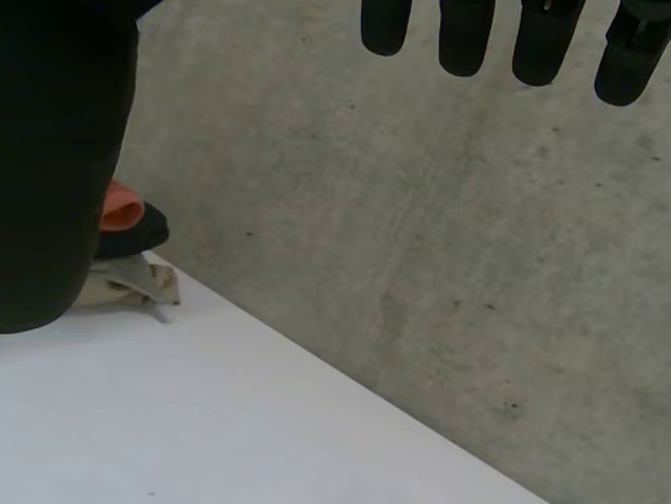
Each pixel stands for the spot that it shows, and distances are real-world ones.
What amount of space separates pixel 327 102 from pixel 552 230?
0.34m

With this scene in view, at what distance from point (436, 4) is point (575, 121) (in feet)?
0.76

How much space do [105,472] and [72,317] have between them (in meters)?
0.22

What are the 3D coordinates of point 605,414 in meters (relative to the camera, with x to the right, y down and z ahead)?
(0.297, 0.178, 0.592)

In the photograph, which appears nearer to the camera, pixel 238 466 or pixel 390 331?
pixel 238 466

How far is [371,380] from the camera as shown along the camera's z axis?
2.347 ft

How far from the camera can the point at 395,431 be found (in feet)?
2.06

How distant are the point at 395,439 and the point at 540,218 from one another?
0.30m

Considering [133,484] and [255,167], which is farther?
[255,167]

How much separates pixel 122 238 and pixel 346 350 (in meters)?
0.31

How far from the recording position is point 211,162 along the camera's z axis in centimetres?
83.5

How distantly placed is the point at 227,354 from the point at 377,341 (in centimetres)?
19.4

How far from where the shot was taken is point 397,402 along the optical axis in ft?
2.29

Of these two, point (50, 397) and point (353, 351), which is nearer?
point (50, 397)

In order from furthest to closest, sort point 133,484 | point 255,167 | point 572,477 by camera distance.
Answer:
1. point 255,167
2. point 572,477
3. point 133,484

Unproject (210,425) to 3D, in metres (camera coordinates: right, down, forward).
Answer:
(-0.106, 0.148, 0.475)

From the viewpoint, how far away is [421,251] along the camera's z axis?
2.265 feet

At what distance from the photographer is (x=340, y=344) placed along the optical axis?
2.414 feet

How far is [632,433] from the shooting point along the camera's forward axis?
0.58 m

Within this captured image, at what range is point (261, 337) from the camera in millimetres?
726

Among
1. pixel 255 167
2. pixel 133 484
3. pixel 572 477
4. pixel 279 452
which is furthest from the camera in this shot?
pixel 255 167

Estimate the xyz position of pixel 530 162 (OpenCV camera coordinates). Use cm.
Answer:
(22.4, -10.3, 63.5)

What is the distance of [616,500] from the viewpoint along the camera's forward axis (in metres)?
0.58
